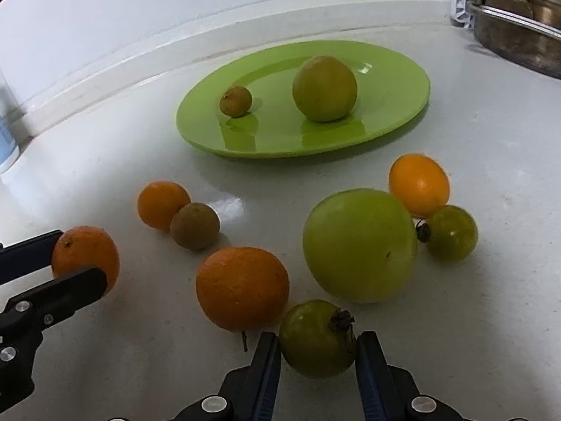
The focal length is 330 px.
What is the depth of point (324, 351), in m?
0.110
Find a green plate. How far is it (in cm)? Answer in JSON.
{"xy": [384, 57], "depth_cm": 28.9}
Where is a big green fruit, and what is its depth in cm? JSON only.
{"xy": [359, 244], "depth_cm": 12.5}
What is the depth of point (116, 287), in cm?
17.8
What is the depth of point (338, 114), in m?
0.229
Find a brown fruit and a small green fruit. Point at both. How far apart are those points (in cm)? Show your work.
Brown fruit: at (195, 225), depth ≈ 17.1 cm
Small green fruit: at (318, 337), depth ≈ 11.1 cm
Offset in the image plane ≈ 7.9 cm
Depth offset = 17.1 - 11.1 = 6.0 cm
Total distance = √(offset in the image plane² + depth offset²) = √(7.9² + 6.0²) = 9.9 cm
